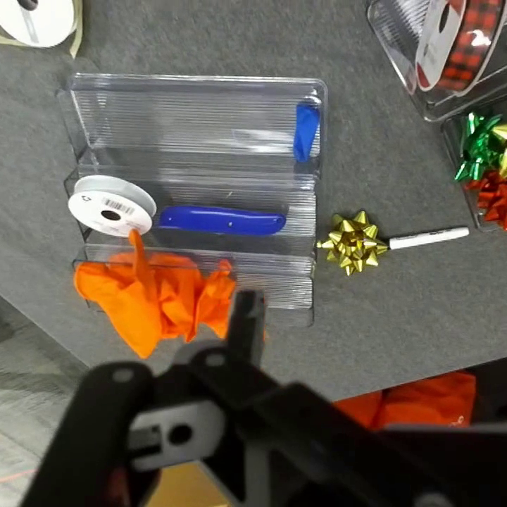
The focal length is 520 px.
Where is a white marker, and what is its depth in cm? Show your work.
Pixel: (427, 239)
Endpoints: (389, 244), (469, 231)
Apparent size = sqrt((469 - 389)**2 + (244 - 231)**2) = 81 px
True size ~ 8.8 cm
Depth = focal length * true size / apparent size = 520 * 8.8 / 81 = 56.5 cm
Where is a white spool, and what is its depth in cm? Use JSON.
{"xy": [102, 212], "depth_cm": 51.8}
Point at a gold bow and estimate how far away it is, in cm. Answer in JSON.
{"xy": [353, 243], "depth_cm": 57.5}
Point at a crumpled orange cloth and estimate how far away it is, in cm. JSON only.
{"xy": [163, 303], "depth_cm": 50.4}
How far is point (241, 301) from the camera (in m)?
0.14
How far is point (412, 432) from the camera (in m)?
0.10
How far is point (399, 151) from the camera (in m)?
0.52
